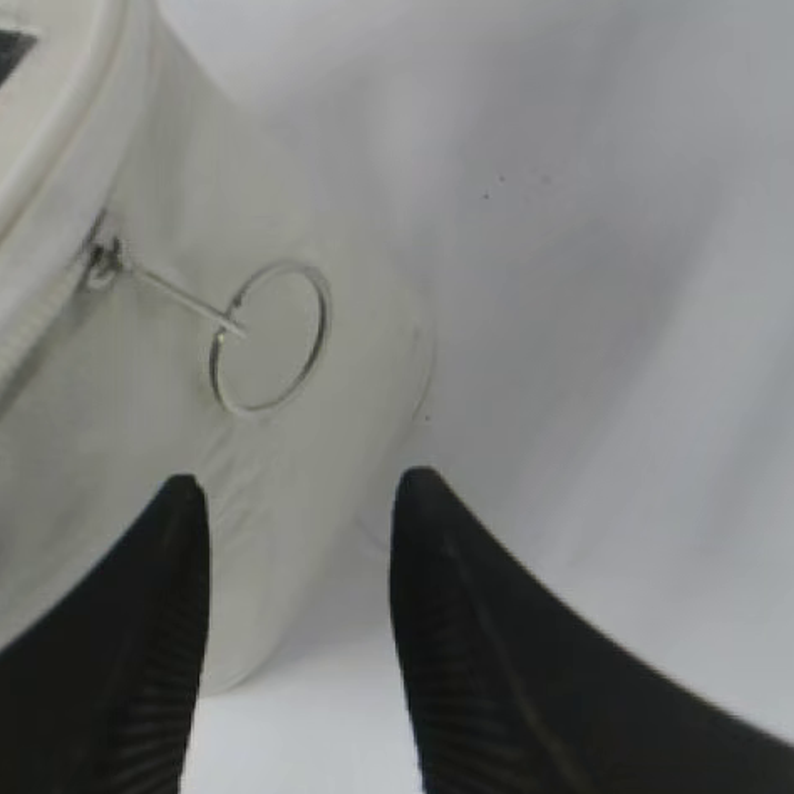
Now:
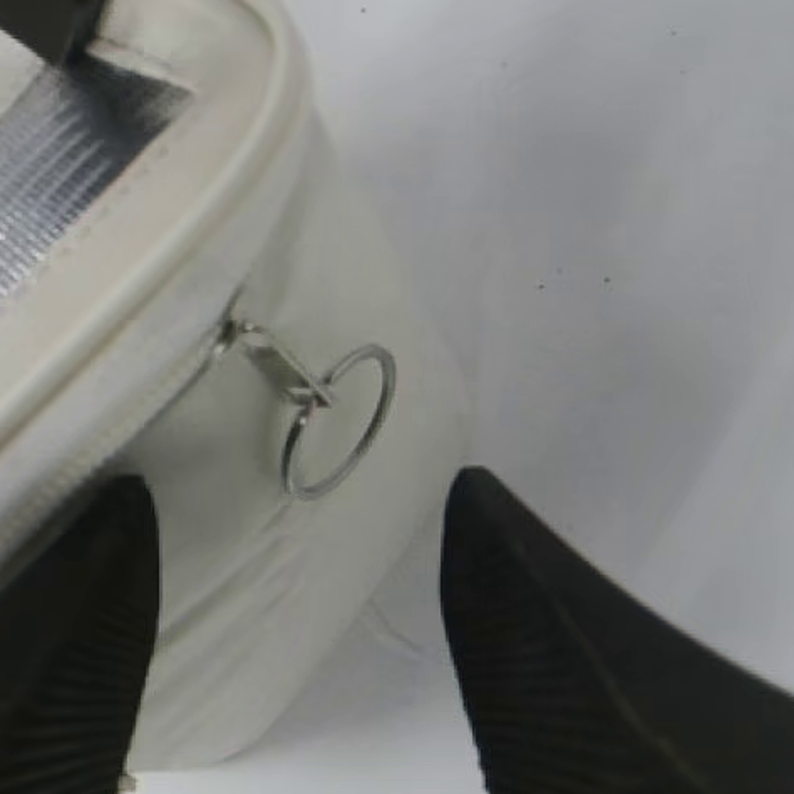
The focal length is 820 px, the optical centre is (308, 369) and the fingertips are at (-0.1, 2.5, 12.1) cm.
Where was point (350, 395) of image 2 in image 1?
[273, 312]
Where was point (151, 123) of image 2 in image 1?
[4, 72]
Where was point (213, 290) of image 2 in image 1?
[71, 217]
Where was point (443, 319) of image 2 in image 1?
[391, 239]
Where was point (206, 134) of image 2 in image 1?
[47, 70]
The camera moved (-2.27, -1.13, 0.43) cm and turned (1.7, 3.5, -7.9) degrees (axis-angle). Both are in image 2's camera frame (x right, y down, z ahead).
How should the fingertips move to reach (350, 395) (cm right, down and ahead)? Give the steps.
Same point in image 1: (273, 312)
Lens distortion: small
With the camera's turn undone = (273, 312) rotated by (-1.7, -3.5, 7.9) degrees = (229, 328)
Parallax in x = 229 - 350 = -121 px
Pixels from centre = 229 - 308 = -79 px
Depth = (focal length * move right - pixels from centre * move ahead) / parallax = (820 * (-2.27) - (-79) * 0.43) / (-121) = (-1861.4 - (-33.97)) / (-121) = -1827.43 / (-121) = 15.1 cm
Right of the camera = (x - centre x) * depth / focal length = (350 - 308) * 15.1 / 820 = 0.8 cm
Down from the camera = (y - centre y) * depth / focal length = (395 - 369) * 15.1 / 820 = 0.5 cm
From the fingertips = (right, down, depth) - fingertips = (0.8, 0.5, 15.1) - (-0.1, 2.5, 12.1) = (0.9, -2.0, 3.0) cm
Between the fingers? no
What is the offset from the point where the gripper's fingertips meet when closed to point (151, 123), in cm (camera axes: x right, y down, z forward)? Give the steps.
Same point in image 1: (4, 72)
Lens distortion: small
With the camera's turn undone = (4, 72) rotated by (-1.7, -3.5, 7.9) degrees = (-7, 50)
Parallax in x = -7 - 151 = -158 px
Pixels from centre = -7 - 308 = -315 px
Depth = (focal length * move right - pixels from centre * move ahead) / parallax = (820 * (-2.27) - (-315) * 0.43) / (-158) = (-1861.4 - (-135.45)) / (-158) = -1725.95 / (-158) = 10.9 cm
Right of the camera = (x - centre x) * depth / focal length = (151 - 308) * 10.9 / 820 = -2.1 cm
Down from the camera = (y - centre y) * depth / focal length = (123 - 369) * 10.9 / 820 = -3.3 cm
From the fingertips = (right, down, depth) - fingertips = (-2.1, -3.3, 10.9) - (-0.1, 2.5, 12.1) = (-2.0, -5.8, -1.2) cm
Between the fingers? no
